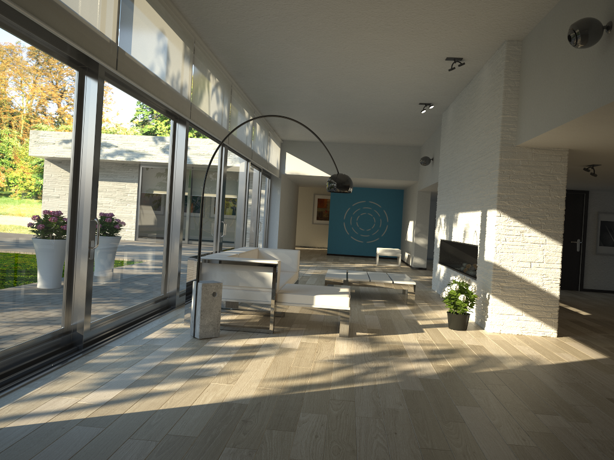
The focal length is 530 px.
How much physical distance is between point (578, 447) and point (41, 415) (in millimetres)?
2691

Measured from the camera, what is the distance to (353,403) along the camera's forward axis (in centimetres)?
310

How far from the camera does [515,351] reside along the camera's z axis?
471 cm

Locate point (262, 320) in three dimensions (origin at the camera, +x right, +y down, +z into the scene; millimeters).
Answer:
(-458, 1002, 5456)

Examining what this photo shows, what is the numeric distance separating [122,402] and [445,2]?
409cm

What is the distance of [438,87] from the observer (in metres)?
7.56

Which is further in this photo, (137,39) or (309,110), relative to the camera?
(309,110)

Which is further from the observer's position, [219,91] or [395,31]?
[219,91]

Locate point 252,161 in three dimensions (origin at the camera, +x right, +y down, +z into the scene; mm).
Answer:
(-989, -1126, 9690)

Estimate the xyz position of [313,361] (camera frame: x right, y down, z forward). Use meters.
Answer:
(0.05, 1.04, 4.00)

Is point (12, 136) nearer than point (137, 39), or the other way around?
point (12, 136)

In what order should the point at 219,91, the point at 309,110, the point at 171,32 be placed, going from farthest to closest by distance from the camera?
the point at 309,110
the point at 219,91
the point at 171,32

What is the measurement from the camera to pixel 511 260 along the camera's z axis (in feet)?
18.1

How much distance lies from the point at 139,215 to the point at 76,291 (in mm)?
1195

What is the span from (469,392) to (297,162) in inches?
410

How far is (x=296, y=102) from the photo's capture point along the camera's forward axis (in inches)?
355

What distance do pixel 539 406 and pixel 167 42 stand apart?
14.2 ft

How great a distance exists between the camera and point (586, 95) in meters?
3.90

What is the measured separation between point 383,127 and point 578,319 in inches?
219

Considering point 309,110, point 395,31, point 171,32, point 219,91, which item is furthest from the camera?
point 309,110

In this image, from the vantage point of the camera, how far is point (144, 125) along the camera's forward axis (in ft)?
16.4

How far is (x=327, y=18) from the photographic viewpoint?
524cm

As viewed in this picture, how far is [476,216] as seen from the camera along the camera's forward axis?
6.31 meters
